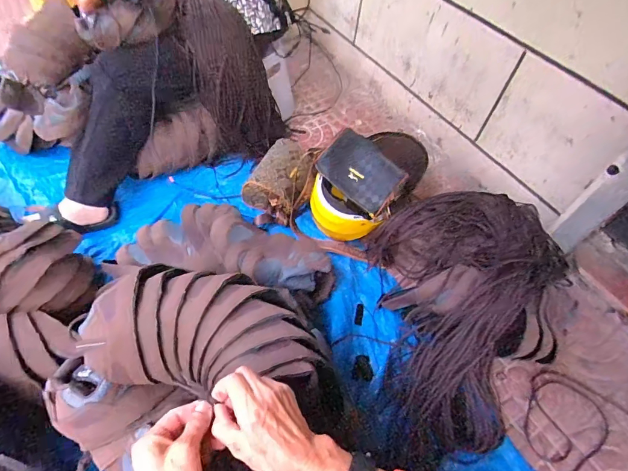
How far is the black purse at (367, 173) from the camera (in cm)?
94.8
